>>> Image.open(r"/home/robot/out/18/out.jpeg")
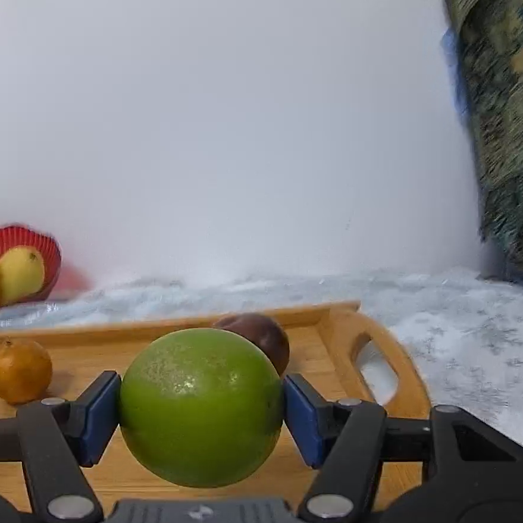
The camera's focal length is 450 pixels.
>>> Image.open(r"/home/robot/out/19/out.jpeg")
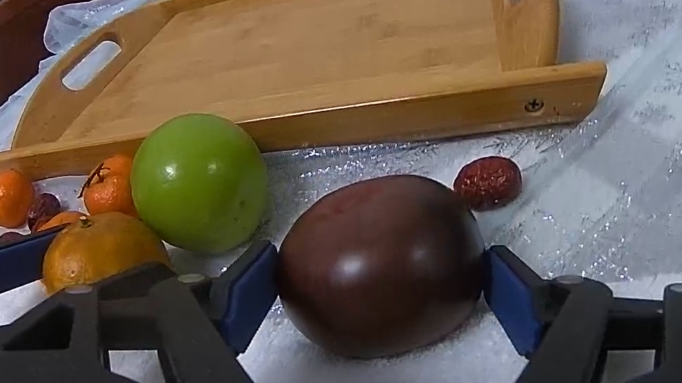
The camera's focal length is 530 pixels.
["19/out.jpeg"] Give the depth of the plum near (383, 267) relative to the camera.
~118 millimeters

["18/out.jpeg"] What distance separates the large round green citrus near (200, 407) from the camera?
~115 millimeters

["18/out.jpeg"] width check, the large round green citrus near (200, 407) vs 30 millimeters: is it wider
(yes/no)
yes

